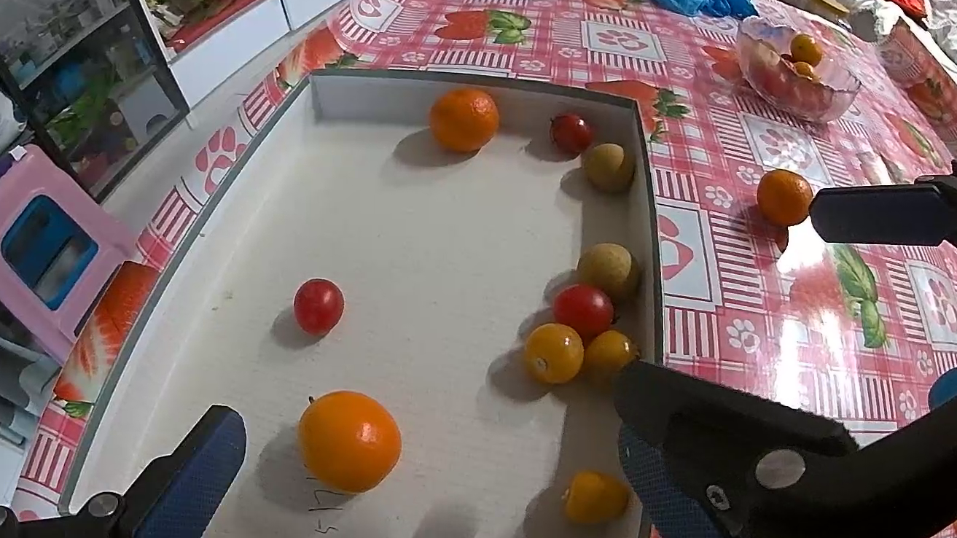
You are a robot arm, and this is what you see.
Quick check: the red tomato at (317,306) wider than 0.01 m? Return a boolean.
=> True
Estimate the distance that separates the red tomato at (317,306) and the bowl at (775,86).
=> 0.376 m
